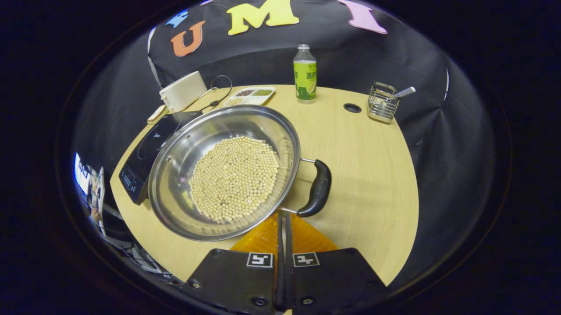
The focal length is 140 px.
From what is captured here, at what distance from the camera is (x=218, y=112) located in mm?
261

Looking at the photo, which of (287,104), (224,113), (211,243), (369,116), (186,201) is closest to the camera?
(211,243)

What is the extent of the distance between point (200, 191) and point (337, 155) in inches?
10.40

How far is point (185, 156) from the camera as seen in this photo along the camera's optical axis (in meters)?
0.248

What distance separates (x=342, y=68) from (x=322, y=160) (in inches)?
20.81

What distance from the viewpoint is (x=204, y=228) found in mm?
153

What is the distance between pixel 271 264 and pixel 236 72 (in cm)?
83.4

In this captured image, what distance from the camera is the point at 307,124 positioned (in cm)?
32.5

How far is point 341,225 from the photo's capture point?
0.573 feet

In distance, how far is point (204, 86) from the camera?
1.831ft

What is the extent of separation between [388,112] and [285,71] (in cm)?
50.2

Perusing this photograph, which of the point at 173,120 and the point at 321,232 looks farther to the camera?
the point at 173,120

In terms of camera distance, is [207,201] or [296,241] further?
[207,201]

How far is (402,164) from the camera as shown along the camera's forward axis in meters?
0.219

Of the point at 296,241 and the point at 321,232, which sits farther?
the point at 321,232

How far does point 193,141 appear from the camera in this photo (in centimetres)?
25.8

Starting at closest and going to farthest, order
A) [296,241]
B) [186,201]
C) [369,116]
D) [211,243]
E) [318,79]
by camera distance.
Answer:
[296,241] → [211,243] → [186,201] → [369,116] → [318,79]

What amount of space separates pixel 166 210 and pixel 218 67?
2.671 feet

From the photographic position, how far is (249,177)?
0.230 m

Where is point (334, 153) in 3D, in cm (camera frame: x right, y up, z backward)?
(10.1, 1.6, -25.9)

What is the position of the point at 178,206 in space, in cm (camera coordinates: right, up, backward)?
(-17.5, -8.7, -18.0)

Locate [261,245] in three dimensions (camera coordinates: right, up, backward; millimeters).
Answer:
(-15, -70, -86)

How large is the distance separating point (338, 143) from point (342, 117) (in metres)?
0.113
